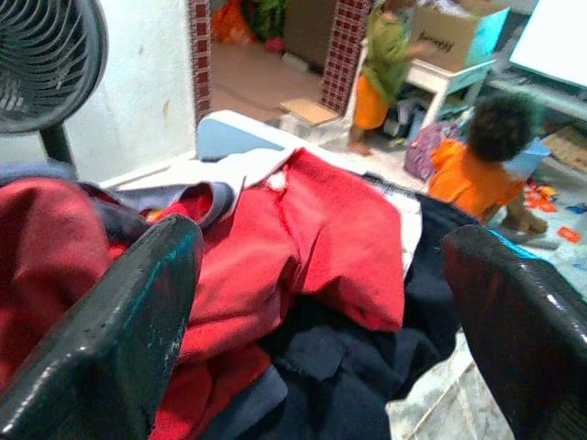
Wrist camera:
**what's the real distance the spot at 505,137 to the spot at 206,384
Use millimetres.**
1083 millimetres.

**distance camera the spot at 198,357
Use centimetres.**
17.9 centimetres.

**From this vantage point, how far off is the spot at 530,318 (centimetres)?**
6.5 centimetres.

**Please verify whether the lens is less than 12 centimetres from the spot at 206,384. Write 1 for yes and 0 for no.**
0

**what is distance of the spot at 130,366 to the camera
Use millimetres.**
61 millimetres.

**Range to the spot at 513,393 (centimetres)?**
7.1 centimetres.

